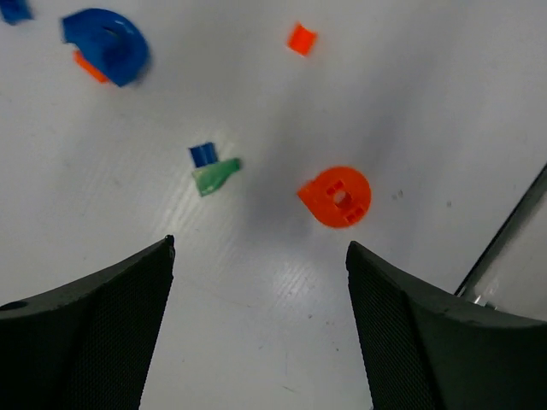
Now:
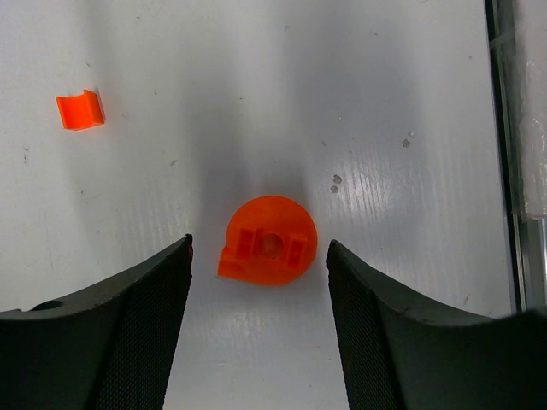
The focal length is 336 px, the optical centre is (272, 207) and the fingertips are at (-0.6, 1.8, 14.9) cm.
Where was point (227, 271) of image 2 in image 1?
[303, 196]
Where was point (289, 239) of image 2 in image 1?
[356, 204]
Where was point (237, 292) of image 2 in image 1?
[301, 216]
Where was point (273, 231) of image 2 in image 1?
[350, 193]
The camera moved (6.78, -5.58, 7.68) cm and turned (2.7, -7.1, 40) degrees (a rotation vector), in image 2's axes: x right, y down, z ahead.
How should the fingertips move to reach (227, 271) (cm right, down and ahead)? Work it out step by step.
Match in image 1: (303, 196)
Lens distortion: small
Corrected for the turn = (303, 196) rotated by (-2.7, 7.1, -40) degrees = (333, 179)
Parallax in x = 333 - 227 = 106 px
Pixels from centre = 333 - 272 = 61 px
Depth = (focal length × move right - pixels from centre × move ahead) / parallax = (336 × 6.78 - 61 × 7.68) / 106 = (2278.08 - 468.48) / 106 = 1809.6 / 106 = 17.1 cm
Right of the camera = (x - centre x) × depth / focal length = (227 - 272) × 17.1 / 336 = -2.3 cm
Down from the camera = (y - centre y) × depth / focal length = (271 - 207) × 17.1 / 336 = 3.3 cm
Offset = (right, down, depth) - fingertips = (-2.3, 3.3, 17.1) - (-0.6, 1.8, 14.9) = (-1.7, 1.5, 2.2) cm
If I closed now, would that point be between the fingertips? no
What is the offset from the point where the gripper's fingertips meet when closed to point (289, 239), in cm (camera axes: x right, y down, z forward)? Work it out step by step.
Match in image 1: (356, 204)
Lens distortion: small
Corrected for the turn = (356, 204) rotated by (-2.7, 7.1, -40) degrees = (381, 149)
Parallax in x = 381 - 289 = 92 px
Pixels from centre = 381 - 272 = 109 px
Depth = (focal length × move right - pixels from centre × move ahead) / parallax = (336 × 6.78 - 109 × 7.68) / 92 = (2278.08 - 837.12) / 92 = 1440.96 / 92 = 15.7 cm
Right of the camera = (x - centre x) × depth / focal length = (289 - 272) × 15.7 / 336 = 0.8 cm
Down from the camera = (y - centre y) × depth / focal length = (239 - 207) × 15.7 / 336 = 1.5 cm
Offset = (right, down, depth) - fingertips = (0.8, 1.5, 15.7) - (-0.6, 1.8, 14.9) = (1.4, -0.3, 0.8) cm
If I closed now, would that point be between the fingertips? maybe
